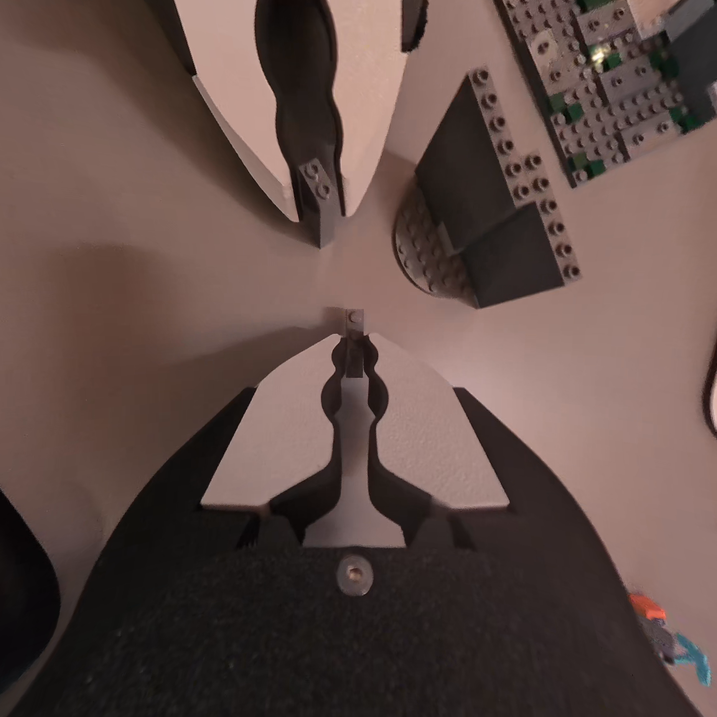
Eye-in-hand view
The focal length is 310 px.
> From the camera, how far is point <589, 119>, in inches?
About 6.7 in from the camera.
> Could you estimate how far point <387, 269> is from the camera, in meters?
It's about 0.165 m away.
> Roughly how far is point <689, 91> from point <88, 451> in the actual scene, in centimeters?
Looks like 37.3 cm.
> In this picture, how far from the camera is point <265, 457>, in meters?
The camera is 0.073 m from point <265, 457>.
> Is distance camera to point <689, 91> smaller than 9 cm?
no
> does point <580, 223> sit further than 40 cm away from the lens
no
